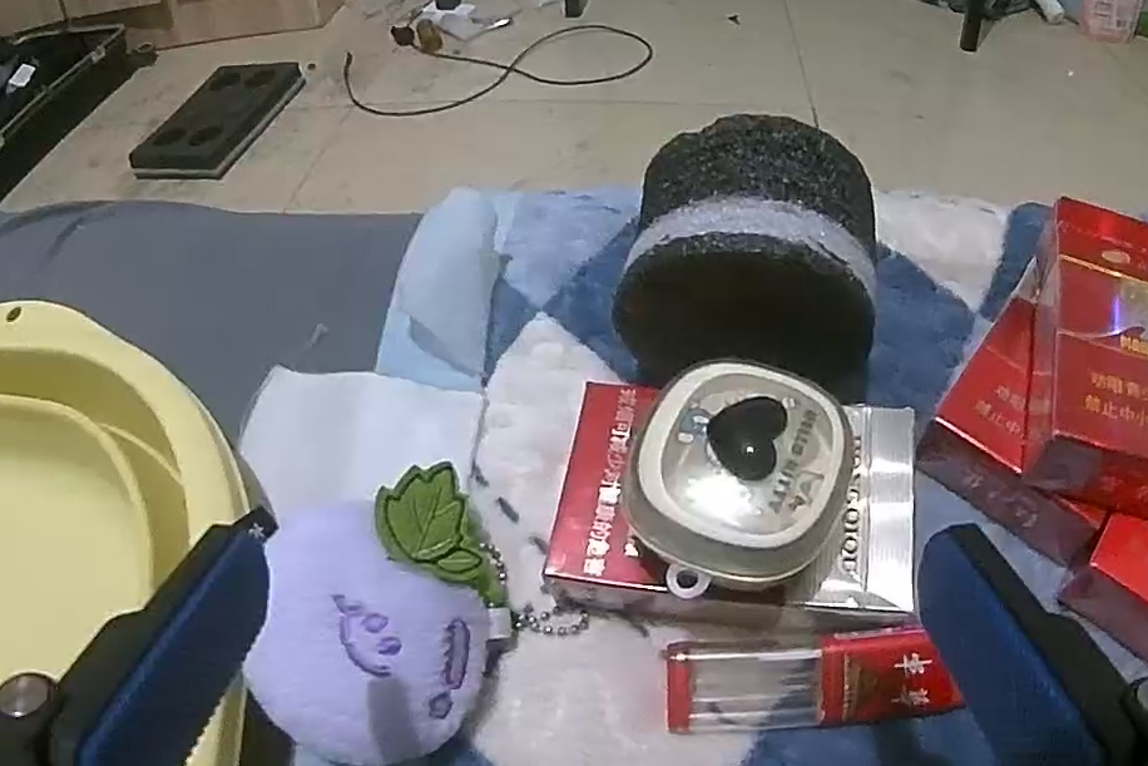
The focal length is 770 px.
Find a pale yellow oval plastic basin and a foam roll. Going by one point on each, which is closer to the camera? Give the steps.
Pale yellow oval plastic basin: at (9, 479), depth ≈ 21.8 cm
Foam roll: at (755, 252), depth ≈ 17.5 cm
Depths: 17.5 < 21.8
Closer: foam roll
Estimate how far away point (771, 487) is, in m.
0.148
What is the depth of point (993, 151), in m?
1.260
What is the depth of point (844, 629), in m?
0.170
